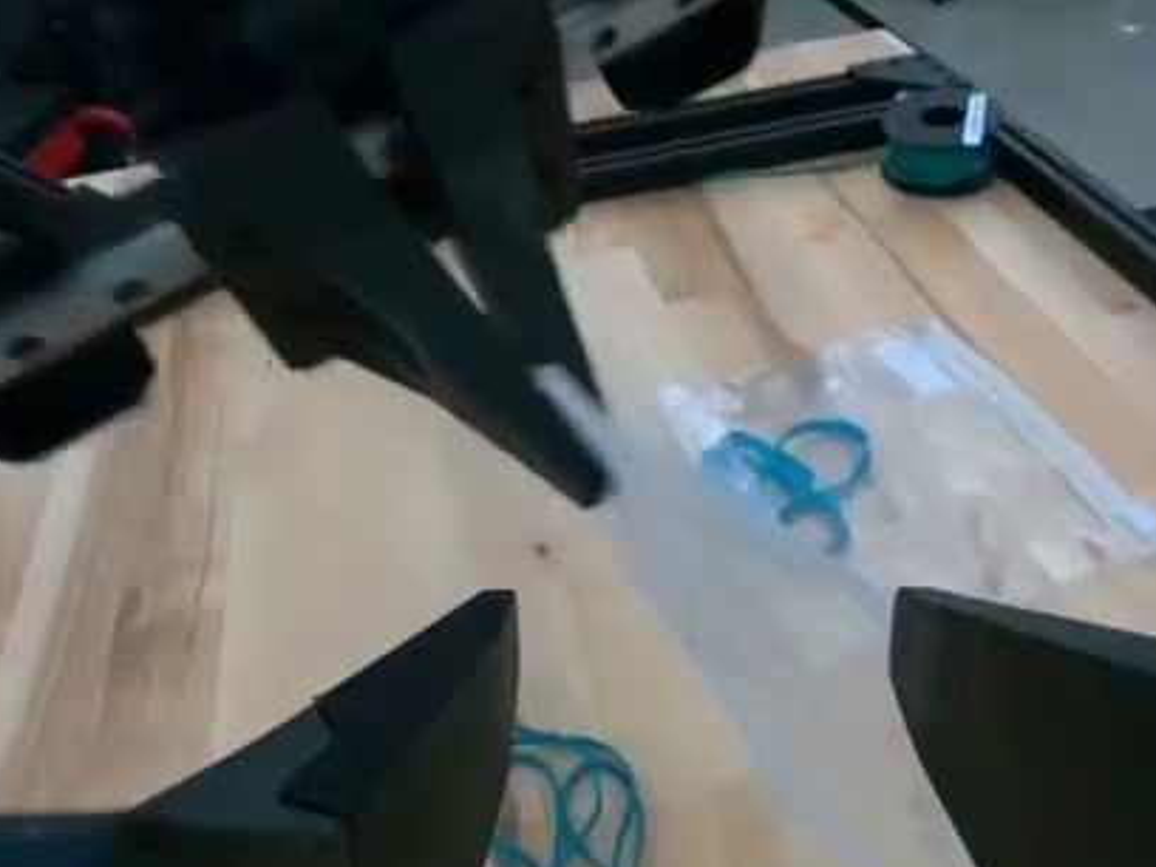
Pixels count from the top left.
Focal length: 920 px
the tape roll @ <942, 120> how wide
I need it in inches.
2.1
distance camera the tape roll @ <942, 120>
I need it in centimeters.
54.3
